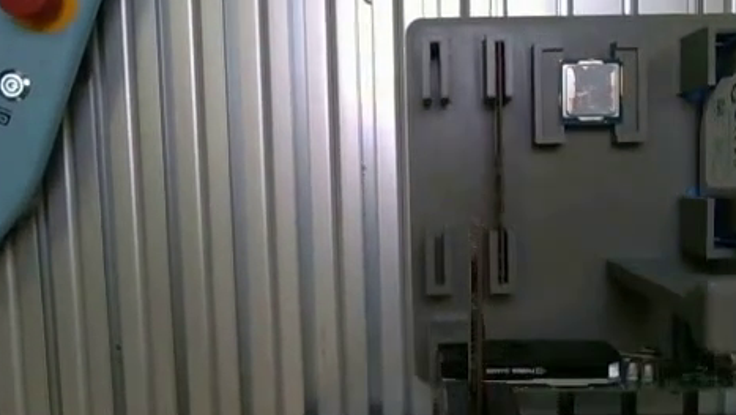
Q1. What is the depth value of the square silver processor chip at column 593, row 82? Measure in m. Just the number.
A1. 0.349

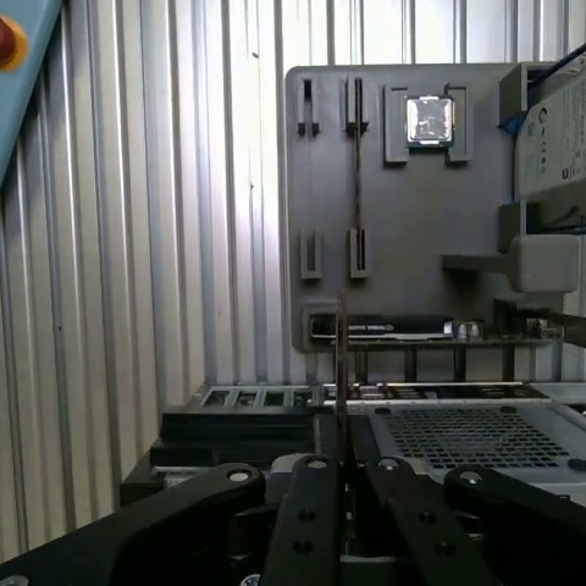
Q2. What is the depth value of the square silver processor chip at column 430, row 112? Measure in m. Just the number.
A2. 0.346

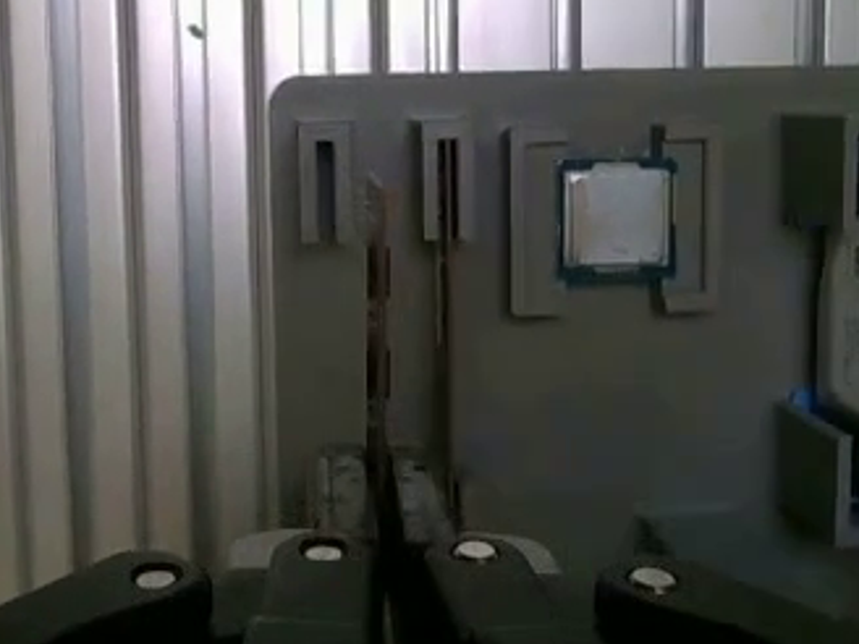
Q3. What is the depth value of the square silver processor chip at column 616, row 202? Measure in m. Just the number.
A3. 0.311

